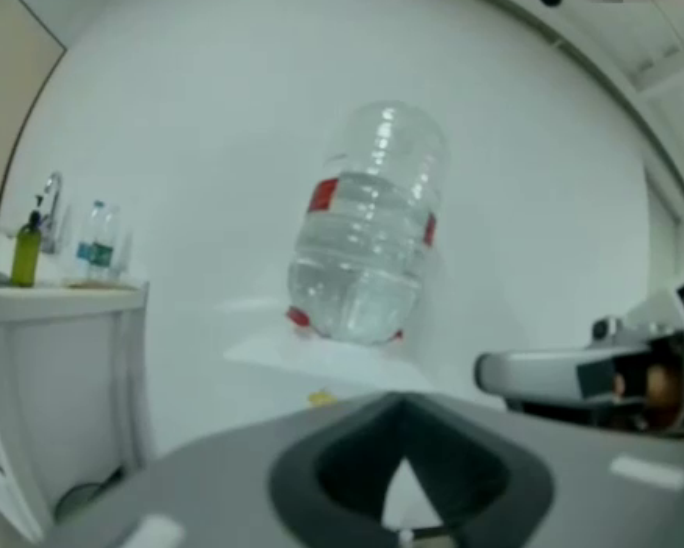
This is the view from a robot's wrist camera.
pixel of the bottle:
(364, 228)
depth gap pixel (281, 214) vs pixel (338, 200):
10.2 inches.
